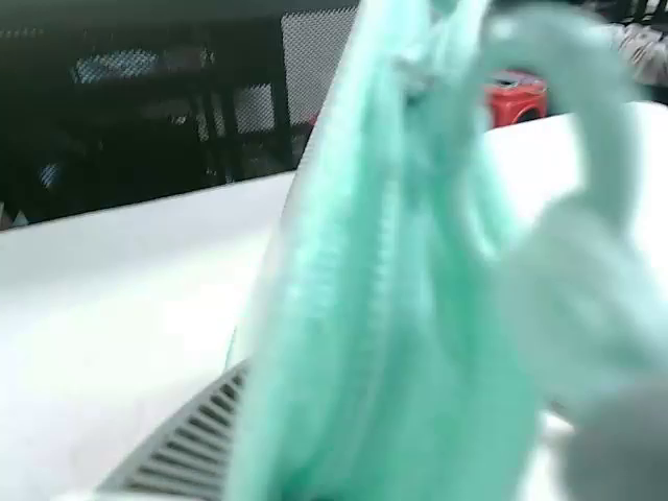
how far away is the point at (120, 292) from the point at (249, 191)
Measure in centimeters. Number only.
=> 14.4
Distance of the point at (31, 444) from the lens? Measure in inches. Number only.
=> 10.4
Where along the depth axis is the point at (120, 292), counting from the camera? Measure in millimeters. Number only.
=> 349
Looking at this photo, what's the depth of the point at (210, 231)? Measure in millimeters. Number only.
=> 395
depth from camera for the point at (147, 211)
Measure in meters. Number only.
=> 0.422
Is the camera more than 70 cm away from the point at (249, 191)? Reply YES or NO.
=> NO
